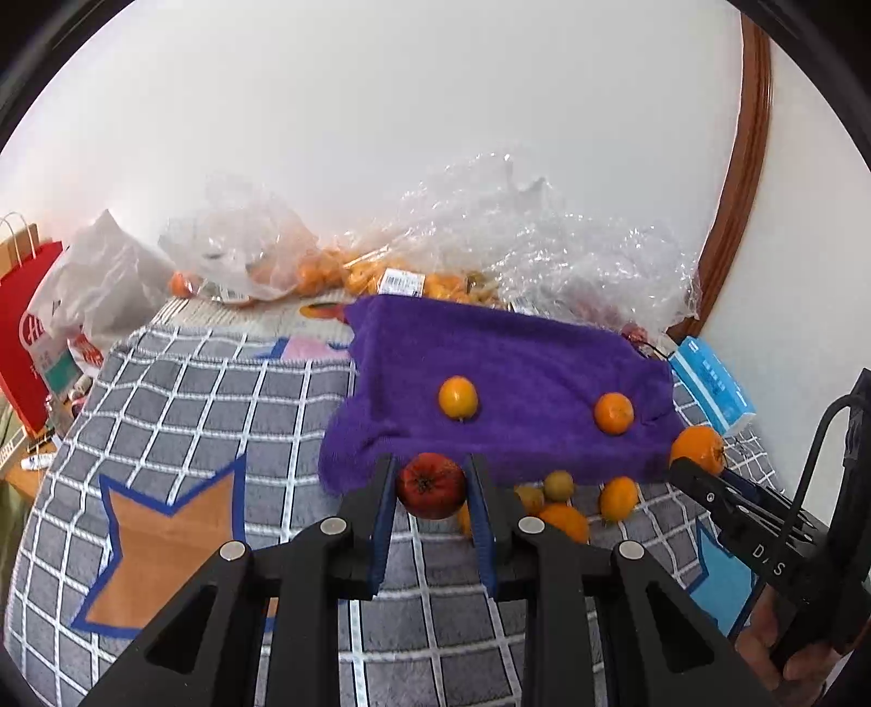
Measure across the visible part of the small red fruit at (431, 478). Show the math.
True size: about 2.3 cm
Edges: (430, 520), (433, 453)
Size in pixels = sqrt((433 - 430)^2 + (520 - 453)^2) = 67 px
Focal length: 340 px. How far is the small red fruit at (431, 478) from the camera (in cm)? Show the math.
Distance from the camera = focal length * true size / size in pixels = 340 * 2.3 / 67 = 11.7 cm
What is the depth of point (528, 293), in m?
0.41
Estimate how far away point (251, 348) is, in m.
0.30
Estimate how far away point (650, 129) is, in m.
0.36
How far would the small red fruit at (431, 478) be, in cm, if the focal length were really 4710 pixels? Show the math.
Distance from the camera = focal length * true size / size in pixels = 4710 * 2.3 / 67 = 161.7 cm
